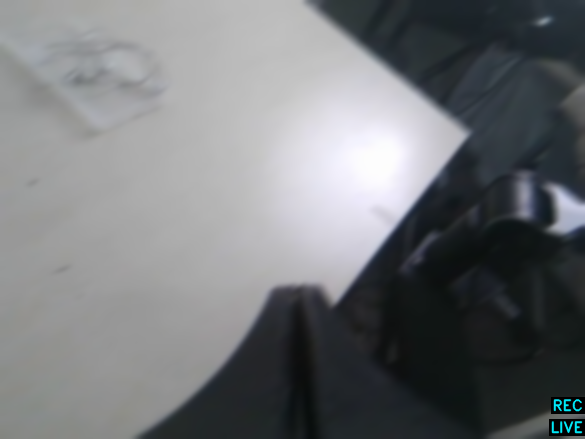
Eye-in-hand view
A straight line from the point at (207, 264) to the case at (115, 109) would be 23.9 centimeters long.
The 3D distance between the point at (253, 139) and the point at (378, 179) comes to 20.5 centimeters.
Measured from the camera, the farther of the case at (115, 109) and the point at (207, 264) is the case at (115, 109).
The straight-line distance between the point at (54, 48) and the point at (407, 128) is 57.2 centimeters.
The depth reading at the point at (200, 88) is 65.9 centimeters.
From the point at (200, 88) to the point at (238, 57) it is 12.3 centimeters.
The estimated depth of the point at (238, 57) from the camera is 74.7 centimeters.
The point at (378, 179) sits 69.5 centimeters from the camera.
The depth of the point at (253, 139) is 63.6 centimeters.
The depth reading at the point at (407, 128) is 82.2 centimeters.
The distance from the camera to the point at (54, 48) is 58.9 centimeters.
